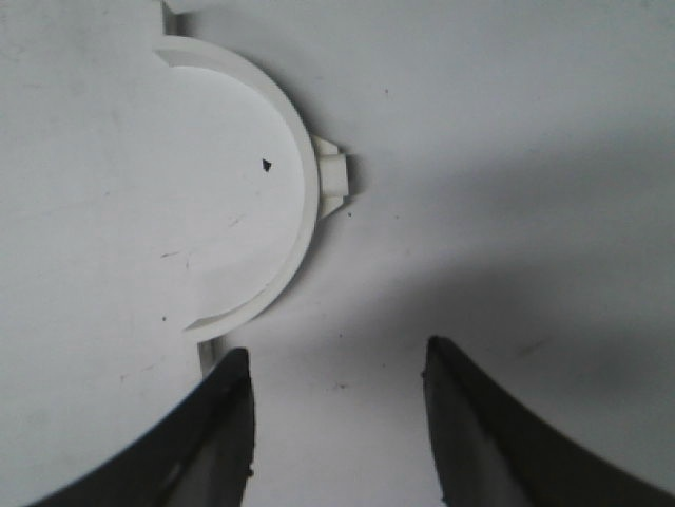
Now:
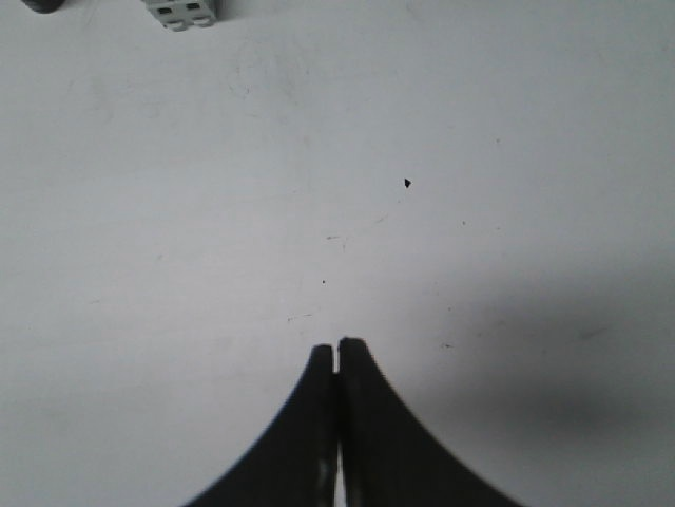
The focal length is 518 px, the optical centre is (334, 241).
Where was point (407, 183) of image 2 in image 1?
[267, 165]
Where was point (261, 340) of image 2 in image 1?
[85, 409]
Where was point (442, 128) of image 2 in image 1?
[308, 80]
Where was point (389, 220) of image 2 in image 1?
[247, 220]
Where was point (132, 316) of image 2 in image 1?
out of view
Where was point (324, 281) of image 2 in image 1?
[164, 317]
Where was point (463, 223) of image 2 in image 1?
[349, 215]
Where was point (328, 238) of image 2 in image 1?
[164, 255]
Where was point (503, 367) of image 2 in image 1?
[419, 405]
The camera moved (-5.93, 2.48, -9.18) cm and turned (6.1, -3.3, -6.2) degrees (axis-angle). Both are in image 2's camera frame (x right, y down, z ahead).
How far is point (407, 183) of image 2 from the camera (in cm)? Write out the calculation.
Match in image 1: (267, 165)
Lens distortion: small
Corrected for the turn = (267, 165) rotated by (-6.1, 3.3, 6.2) degrees = (303, 216)
Shift in x = 303 − 407 = -104 px
Pixels from centre = 303 − 334 = -31 px
Depth = (focal length × move right − pixels from centre × move ahead) / shift = (518 × (-5.93) − (-31) × (-9.18)) / (-104) = (-3071.74 − 284.58) / (-104) = -3356.32 / (-104) = 32.3 cm
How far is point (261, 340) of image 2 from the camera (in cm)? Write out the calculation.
Match in image 1: (85, 409)
Lens distortion: small
Corrected for the turn = (85, 409) rotated by (-6.1, 3.3, 6.2) degrees = (92, 440)
Shift in x = 92 − 261 = -169 px
Pixels from centre = 92 − 334 = -242 px
Depth = (focal length × move right − pixels from centre × move ahead) / shift = (518 × (-5.93) − (-242) × (-9.18)) / (-169) = (-3071.74 − 2221.56) / (-169) = -5293.3 / (-169) = 31.3 cm
